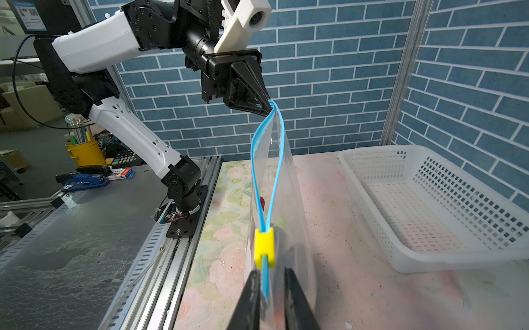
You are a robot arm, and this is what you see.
The move that takes the tool tip to the yellow slider @ <264, 247>, in its own frame, is 1 millimetre left, 28 millimetres up and 7 millimetres back.
